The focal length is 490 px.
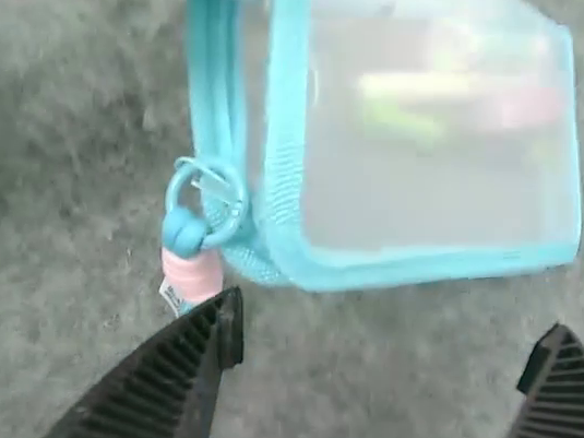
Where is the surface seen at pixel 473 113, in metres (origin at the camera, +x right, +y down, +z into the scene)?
(0.092, -0.054, 0.252)

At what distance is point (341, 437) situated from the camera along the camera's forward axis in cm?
22.1

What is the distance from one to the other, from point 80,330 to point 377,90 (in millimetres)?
168

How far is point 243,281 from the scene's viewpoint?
217 mm

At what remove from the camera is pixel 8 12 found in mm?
204

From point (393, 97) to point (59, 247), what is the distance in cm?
16.4

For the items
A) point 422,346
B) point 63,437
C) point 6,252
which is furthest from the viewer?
point 422,346

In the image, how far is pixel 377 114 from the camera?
0.234 m

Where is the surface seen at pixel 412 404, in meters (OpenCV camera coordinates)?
(0.057, 0.088, 0.232)

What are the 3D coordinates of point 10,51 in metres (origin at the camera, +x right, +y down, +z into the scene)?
(-0.116, -0.069, 0.203)

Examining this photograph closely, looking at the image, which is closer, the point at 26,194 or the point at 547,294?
the point at 26,194

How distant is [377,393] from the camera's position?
0.749ft

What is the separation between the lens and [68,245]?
0.655ft

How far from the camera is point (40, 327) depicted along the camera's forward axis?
0.193 m

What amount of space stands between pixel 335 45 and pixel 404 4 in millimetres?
46

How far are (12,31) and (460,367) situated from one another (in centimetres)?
25.1

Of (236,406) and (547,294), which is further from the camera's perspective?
(547,294)

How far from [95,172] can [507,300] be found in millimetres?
207

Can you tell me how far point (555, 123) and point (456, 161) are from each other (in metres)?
0.066

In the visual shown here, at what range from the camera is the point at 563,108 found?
270mm

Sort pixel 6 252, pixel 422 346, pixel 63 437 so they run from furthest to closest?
pixel 422 346 → pixel 6 252 → pixel 63 437

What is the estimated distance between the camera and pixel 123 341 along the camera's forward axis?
0.658ft
